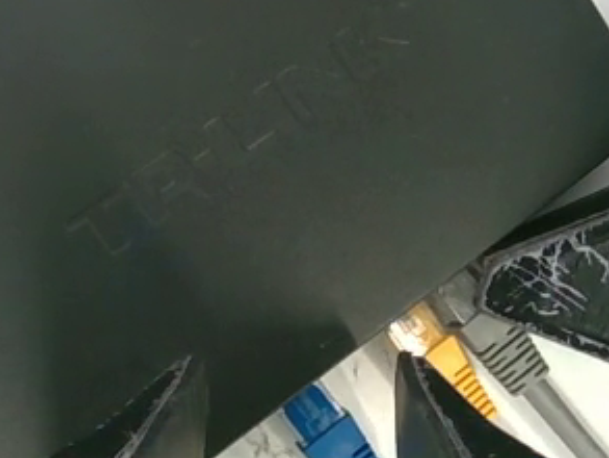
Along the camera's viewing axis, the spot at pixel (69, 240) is six inches out.
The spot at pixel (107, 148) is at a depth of six inches.
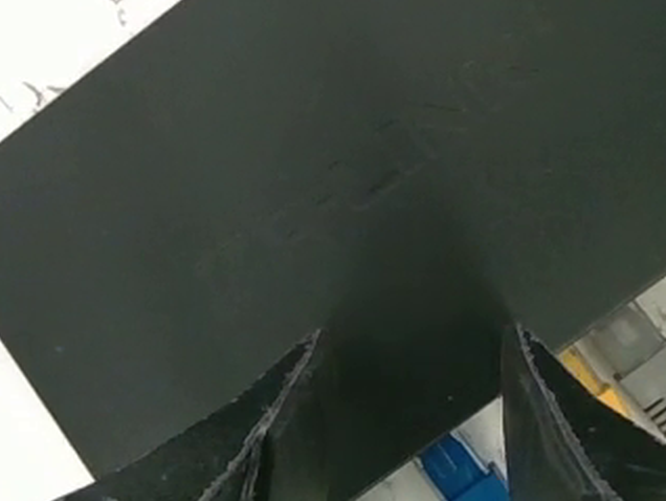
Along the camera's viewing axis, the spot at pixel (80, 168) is seven inches out.
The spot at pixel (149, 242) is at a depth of seven inches.
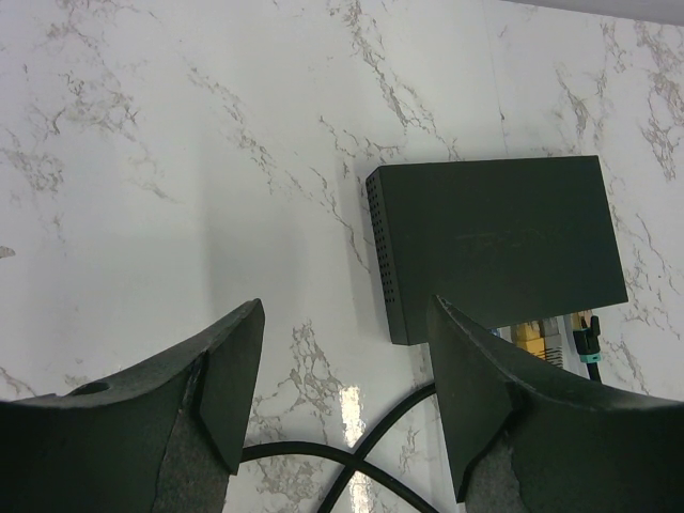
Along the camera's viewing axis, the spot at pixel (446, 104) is eleven inches out.
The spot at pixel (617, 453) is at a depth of two inches.
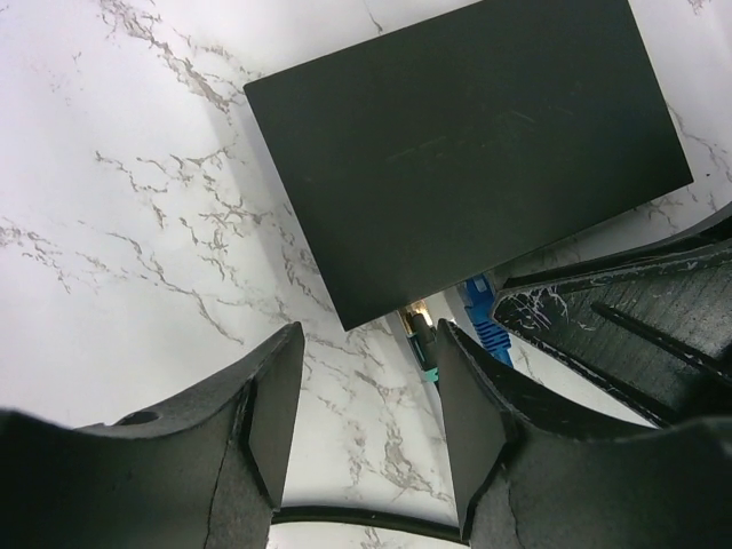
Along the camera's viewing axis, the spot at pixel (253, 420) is three inches out.
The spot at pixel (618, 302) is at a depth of six inches.
